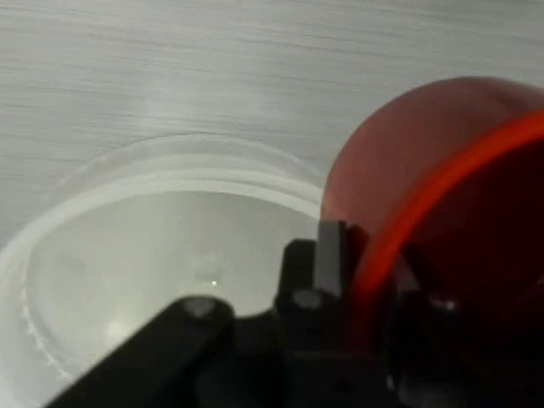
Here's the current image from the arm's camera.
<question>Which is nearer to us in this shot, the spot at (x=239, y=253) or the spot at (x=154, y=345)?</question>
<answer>the spot at (x=154, y=345)</answer>
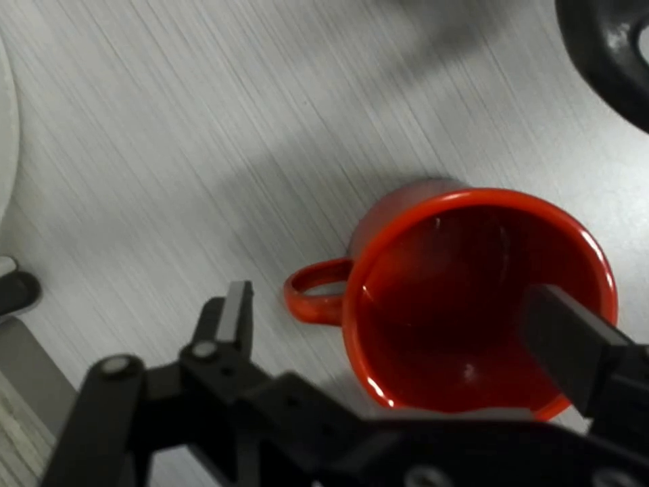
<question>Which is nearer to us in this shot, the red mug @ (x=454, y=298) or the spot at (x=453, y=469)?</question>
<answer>the spot at (x=453, y=469)</answer>
